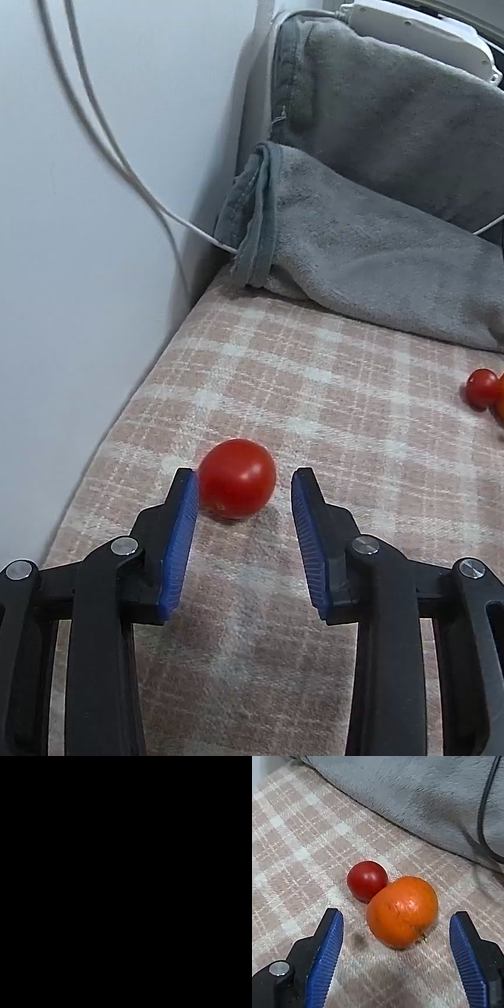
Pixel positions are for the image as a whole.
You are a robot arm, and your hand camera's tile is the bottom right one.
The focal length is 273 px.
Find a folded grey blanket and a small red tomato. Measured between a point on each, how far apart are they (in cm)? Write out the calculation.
Folded grey blanket: at (480, 768), depth: about 15.3 cm
Small red tomato: at (367, 880), depth: about 16.2 cm
Offset across the image: about 9.5 cm
Depth offset = 16.2 - 15.3 = 0.9 cm
Straight-line distance = sqrt(offset across the image^2 + depth offset^2) = sqrt(9.5^2 + 0.9^2) = 9.5 cm
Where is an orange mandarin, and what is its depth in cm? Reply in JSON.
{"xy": [402, 912], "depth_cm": 13.5}
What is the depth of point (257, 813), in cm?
23.7
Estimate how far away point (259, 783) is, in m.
0.266
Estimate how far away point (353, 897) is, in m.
0.177
